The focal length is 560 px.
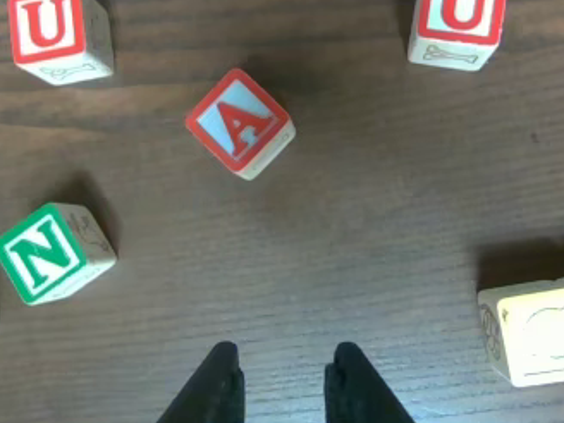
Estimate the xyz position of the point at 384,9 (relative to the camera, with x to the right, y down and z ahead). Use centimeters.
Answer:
(4.3, -8.6, 23.3)

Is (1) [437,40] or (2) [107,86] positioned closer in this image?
(1) [437,40]

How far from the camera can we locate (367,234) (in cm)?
22.9

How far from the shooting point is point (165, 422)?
2.77 inches

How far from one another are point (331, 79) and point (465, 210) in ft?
0.253

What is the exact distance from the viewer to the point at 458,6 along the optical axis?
0.655 ft

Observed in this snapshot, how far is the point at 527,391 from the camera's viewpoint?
8.70 inches

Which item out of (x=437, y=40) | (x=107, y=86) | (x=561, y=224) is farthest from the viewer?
(x=107, y=86)

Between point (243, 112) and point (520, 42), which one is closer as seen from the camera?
point (243, 112)

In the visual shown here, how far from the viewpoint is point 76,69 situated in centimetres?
22.9

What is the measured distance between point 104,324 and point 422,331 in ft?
0.432

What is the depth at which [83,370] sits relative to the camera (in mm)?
239

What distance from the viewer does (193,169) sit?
0.238m

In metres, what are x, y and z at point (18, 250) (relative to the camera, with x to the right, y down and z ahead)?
(-0.100, 0.015, 0.212)

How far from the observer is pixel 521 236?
0.223m

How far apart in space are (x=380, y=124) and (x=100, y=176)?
12.2cm

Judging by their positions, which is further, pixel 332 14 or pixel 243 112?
pixel 332 14

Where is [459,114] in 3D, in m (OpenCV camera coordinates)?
(0.073, -0.040, 0.228)

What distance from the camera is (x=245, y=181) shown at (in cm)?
23.5

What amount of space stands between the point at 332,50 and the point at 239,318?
119 millimetres

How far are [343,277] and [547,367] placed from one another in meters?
0.080

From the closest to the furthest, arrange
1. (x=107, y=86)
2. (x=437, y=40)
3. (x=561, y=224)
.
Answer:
(x=437, y=40)
(x=561, y=224)
(x=107, y=86)

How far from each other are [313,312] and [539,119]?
120mm
